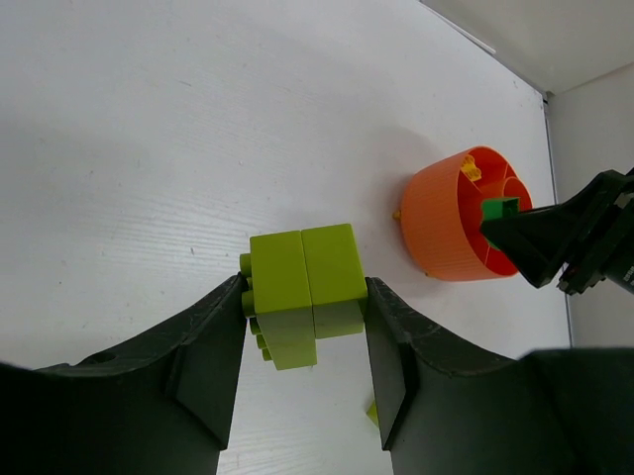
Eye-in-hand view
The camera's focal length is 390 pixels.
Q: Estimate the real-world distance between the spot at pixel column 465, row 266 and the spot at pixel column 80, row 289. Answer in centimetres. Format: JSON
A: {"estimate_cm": 34.9}
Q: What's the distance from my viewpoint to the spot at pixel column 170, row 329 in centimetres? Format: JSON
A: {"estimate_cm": 9.4}
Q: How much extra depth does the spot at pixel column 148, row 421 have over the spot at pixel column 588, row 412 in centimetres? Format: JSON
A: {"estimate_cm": 3.3}
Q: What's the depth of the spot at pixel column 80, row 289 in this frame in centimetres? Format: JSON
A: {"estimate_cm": 26.8}
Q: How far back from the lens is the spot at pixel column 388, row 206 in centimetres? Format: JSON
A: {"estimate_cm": 46.3}
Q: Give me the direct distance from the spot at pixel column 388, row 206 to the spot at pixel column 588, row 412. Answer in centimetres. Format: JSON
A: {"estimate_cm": 44.0}
